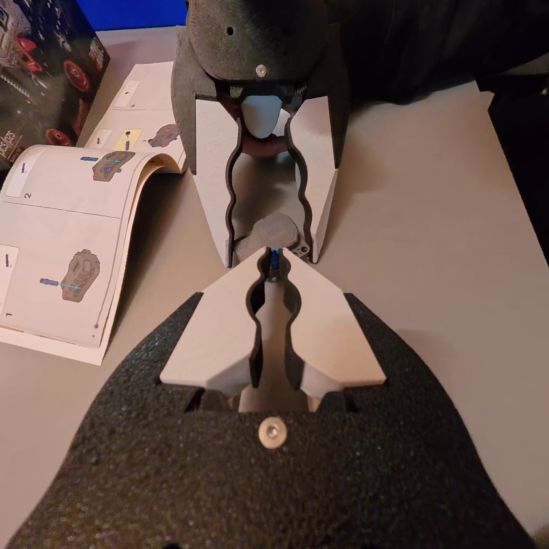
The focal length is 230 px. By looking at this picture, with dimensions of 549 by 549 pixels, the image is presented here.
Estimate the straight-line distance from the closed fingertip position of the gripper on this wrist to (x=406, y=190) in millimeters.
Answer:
132

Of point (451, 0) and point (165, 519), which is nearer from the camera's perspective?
point (165, 519)

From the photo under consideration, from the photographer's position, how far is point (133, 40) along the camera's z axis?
34.8cm

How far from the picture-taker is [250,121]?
159 millimetres

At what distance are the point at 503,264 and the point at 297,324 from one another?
173 millimetres

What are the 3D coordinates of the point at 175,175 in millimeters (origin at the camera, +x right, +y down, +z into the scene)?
(-98, -98, 229)

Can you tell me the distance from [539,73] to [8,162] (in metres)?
0.539

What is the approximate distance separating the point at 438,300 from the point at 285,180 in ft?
0.510

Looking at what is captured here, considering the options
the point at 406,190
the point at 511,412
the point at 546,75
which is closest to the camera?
the point at 511,412

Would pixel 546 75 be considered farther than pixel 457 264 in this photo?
Yes

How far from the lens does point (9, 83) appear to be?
0.201 meters

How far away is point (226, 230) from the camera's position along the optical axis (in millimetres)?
153

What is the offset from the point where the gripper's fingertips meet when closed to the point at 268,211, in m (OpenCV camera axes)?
(-0.005, -0.040, 0.048)

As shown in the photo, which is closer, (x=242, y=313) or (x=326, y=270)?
(x=242, y=313)

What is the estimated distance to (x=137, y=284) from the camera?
0.185 m

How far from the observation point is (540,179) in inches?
7.04

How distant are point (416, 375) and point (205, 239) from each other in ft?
0.570

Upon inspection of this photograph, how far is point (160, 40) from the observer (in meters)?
0.340

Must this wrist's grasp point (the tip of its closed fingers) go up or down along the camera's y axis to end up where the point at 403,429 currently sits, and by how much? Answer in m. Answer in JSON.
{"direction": "down", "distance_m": 0.051}

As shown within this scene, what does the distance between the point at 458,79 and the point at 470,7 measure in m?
0.056

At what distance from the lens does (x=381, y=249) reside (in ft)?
0.577

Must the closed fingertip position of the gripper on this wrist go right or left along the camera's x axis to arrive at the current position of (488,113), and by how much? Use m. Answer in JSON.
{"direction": "right", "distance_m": 0.216}

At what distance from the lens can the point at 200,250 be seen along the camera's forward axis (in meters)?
0.192

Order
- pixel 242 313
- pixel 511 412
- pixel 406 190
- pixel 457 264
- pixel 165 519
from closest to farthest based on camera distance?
1. pixel 165 519
2. pixel 242 313
3. pixel 511 412
4. pixel 457 264
5. pixel 406 190

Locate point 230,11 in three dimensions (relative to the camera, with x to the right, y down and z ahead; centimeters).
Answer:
(-2.3, -13.4, 11.8)

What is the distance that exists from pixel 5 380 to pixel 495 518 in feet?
0.872

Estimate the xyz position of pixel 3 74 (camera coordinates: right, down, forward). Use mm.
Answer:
(-233, -172, 198)
